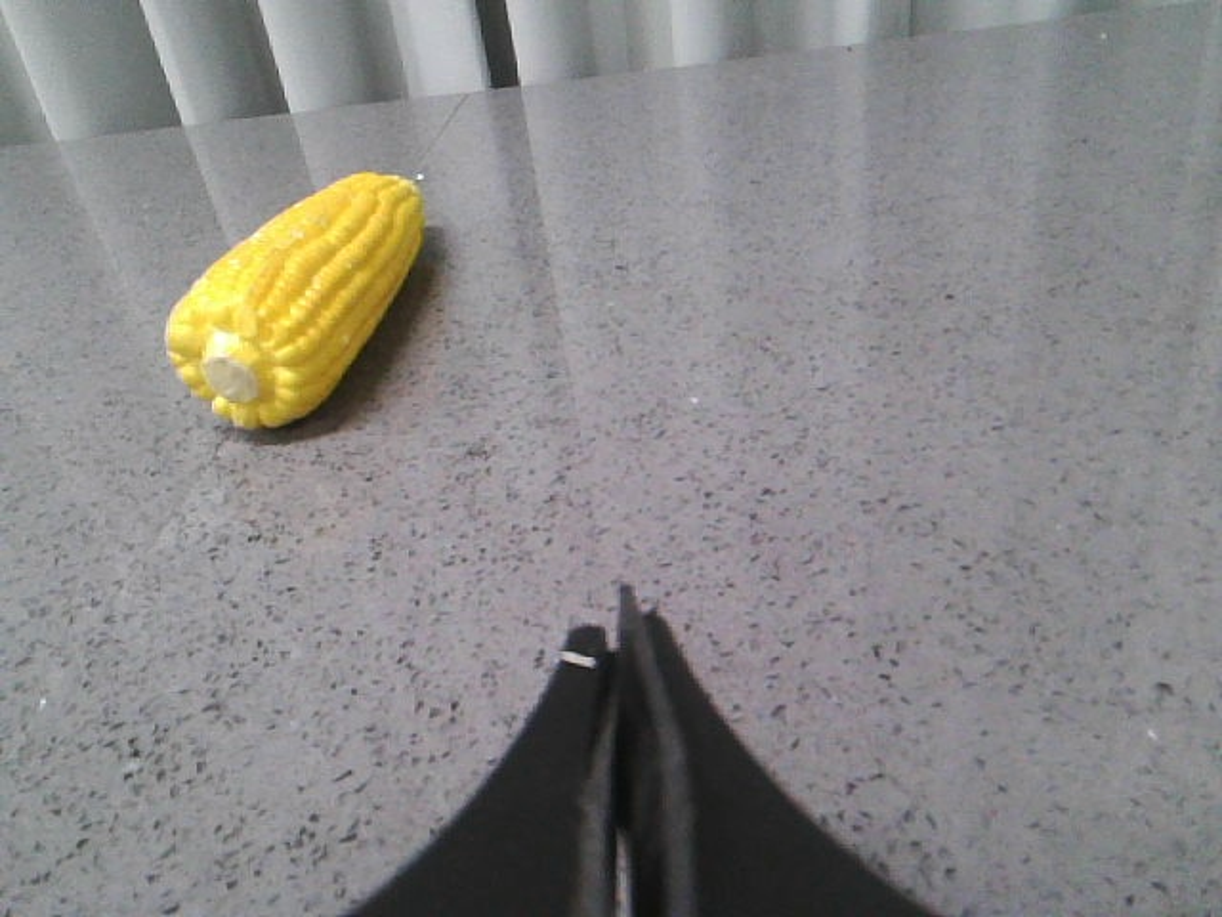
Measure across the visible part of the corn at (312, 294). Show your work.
Real size ≈ 5.0 cm
Endpoints: (253, 235), (363, 345)
Size in the image = √((363 - 253)² + (345 - 235)²) = 156 px
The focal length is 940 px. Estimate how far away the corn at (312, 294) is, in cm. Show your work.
Depth = focal length × real size / size in the image = 940 × 5.0 / 156 = 30.1 cm
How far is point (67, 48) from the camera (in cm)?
70.8
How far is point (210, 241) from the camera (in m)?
0.47
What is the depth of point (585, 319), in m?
0.34
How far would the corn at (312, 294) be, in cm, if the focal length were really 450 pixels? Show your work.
Depth = focal length × real size / size in the image = 450 × 5.0 / 156 = 14.4 cm
